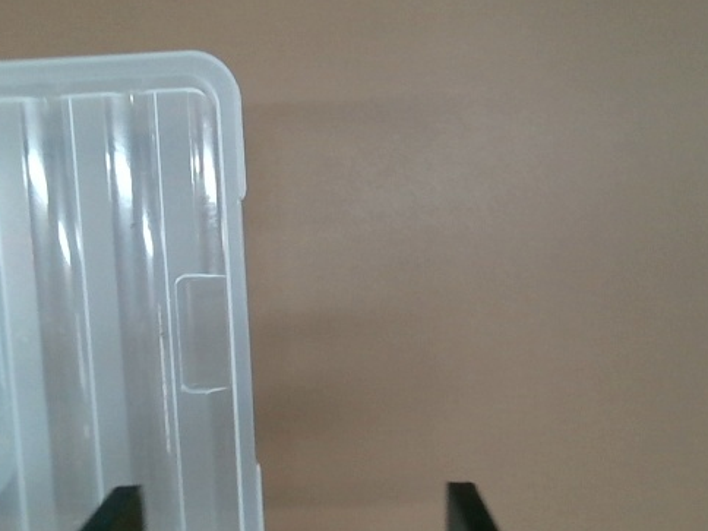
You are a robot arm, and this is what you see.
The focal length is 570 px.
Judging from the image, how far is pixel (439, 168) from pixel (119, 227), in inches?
approx 12.0in
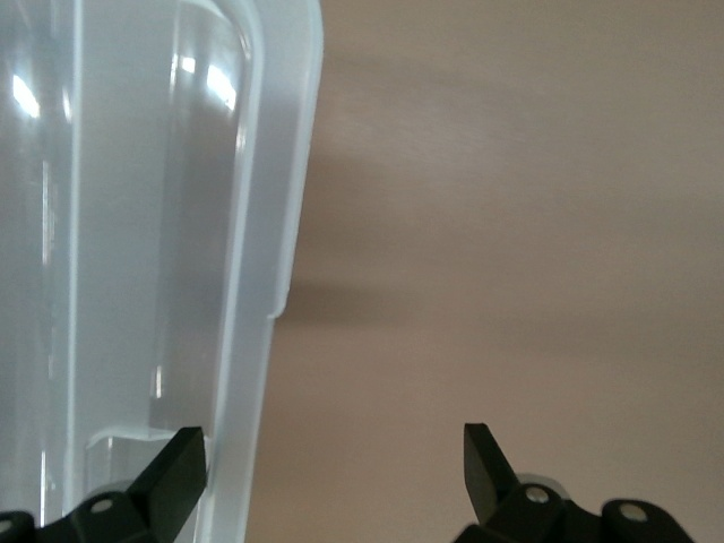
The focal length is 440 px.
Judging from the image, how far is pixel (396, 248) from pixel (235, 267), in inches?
approx 5.8in
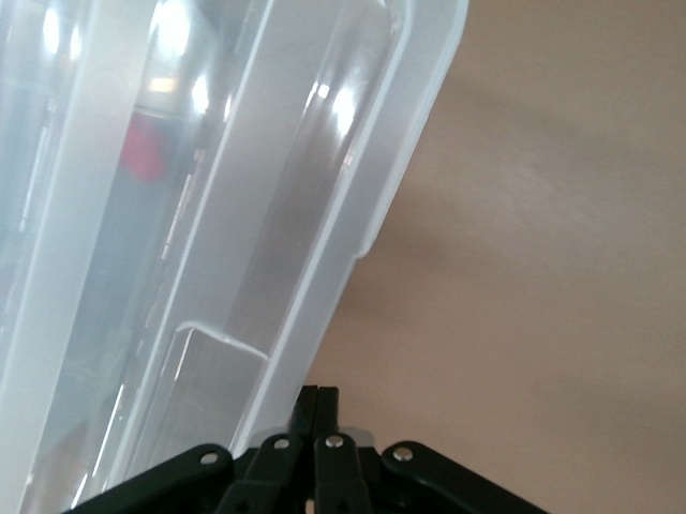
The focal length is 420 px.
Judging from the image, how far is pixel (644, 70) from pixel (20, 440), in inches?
approx 17.8in
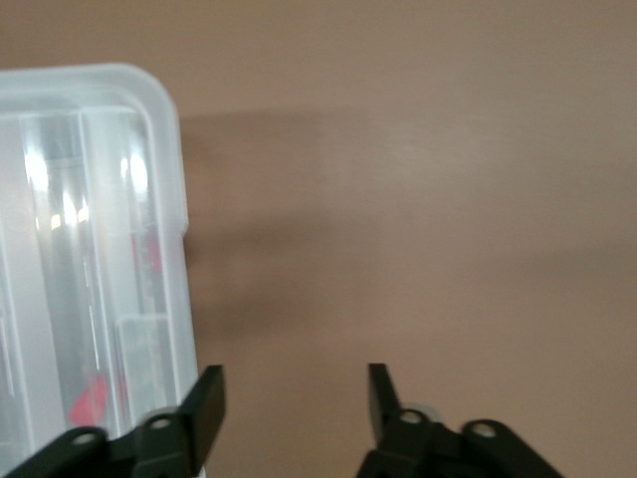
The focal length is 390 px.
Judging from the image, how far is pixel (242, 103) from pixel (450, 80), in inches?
approx 8.3in
